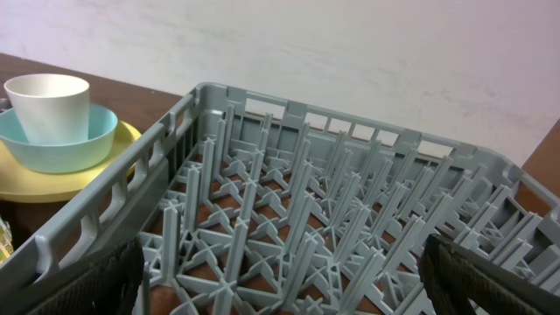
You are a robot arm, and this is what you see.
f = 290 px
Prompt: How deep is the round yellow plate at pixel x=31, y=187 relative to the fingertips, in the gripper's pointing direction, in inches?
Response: 7.2 inches

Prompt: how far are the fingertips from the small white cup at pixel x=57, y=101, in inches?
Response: 12.8 inches

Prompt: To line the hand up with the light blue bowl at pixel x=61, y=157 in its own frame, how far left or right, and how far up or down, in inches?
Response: left 9.3 inches; down 2.2 inches

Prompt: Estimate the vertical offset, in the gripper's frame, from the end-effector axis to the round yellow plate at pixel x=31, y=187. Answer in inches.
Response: down 3.3 inches

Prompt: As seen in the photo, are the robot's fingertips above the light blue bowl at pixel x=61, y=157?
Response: no

